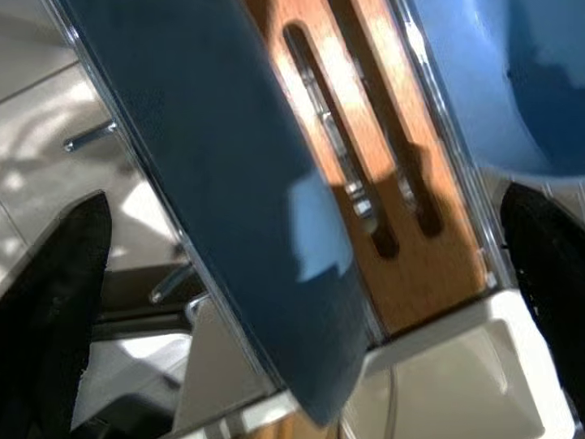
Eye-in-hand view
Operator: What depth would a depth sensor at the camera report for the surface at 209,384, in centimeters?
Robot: 23.8 centimeters
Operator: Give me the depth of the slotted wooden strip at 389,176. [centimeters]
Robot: 18.2 centimeters
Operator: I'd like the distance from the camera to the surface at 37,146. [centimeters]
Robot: 71.6 centimeters
